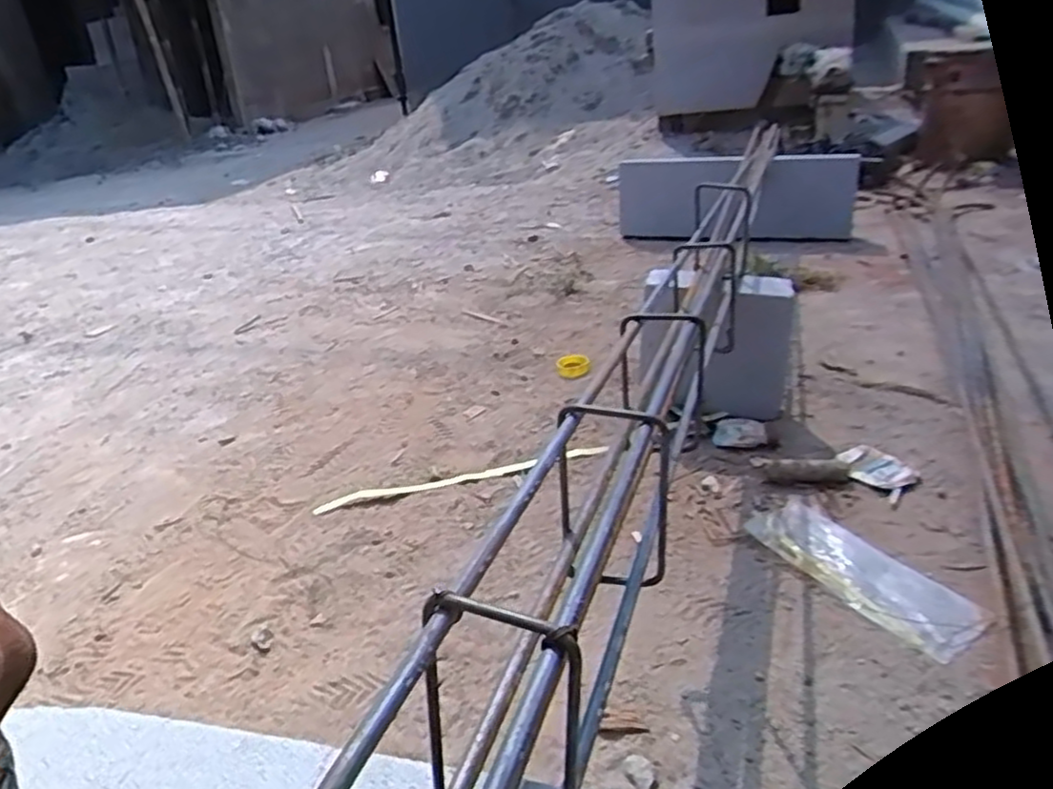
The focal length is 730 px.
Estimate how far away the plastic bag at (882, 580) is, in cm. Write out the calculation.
Opposite edges: (756, 513), (971, 645)
Actual size ~ 27.1 cm
Apparent size = sqrt((971 - 756)**2 + (645 - 513)**2) = 252 px
Depth = focal length * actual size / apparent size = 730 * 27.1 / 252 = 78.5 cm
